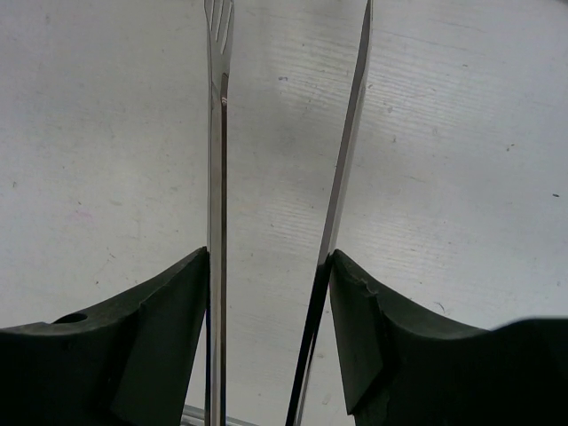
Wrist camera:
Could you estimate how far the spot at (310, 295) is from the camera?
315 mm
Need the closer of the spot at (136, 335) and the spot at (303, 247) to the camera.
the spot at (136, 335)
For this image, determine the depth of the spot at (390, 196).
278 mm
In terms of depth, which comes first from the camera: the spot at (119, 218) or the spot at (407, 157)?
the spot at (407, 157)
